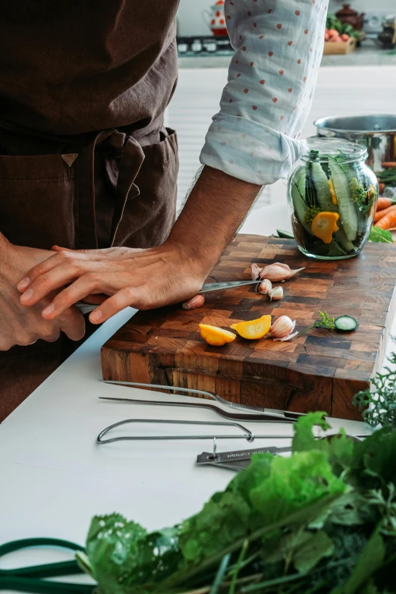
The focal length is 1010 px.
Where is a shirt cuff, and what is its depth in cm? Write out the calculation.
Position in the image: (249, 149)
Edges: (205, 139), (297, 160)
Size in the image = sqrt((297 - 205)**2 + (160 - 139)**2) = 94 px
Physical size ~ 12.4 cm
Distance = focal length * physical size / size in the image = 1010 * 12.4 / 94 = 133.2 cm
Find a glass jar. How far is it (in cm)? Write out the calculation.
Position in the image: (331, 199)
Edges: (330, 259), (334, 139)
Size in the image = sqrt((334 - 330)**2 + (259 - 139)**2) = 120 px
Physical size ~ 17.2 cm
Distance = focal length * physical size / size in the image = 1010 * 17.2 / 120 = 144.8 cm
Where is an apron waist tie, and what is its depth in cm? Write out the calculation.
Position in the image: (122, 186)
Edges: (86, 248), (122, 133)
Size in the image = sqrt((122 - 86)**2 + (248 - 133)**2) = 121 px
Physical size ~ 17.2 cm
Distance = focal length * physical size / size in the image = 1010 * 17.2 / 121 = 143.6 cm
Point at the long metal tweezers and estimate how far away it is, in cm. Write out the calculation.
Position in the image: (218, 399)
Edges: (101, 379), (304, 416)
Size in the image = sqrt((304 - 101)**2 + (416 - 379)**2) = 206 px
Physical size ~ 24.0 cm
Distance = focal length * physical size / size in the image = 1010 * 24.0 / 206 = 117.7 cm
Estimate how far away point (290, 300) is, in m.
1.338
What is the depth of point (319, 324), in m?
1.258
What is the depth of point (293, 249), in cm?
152.3
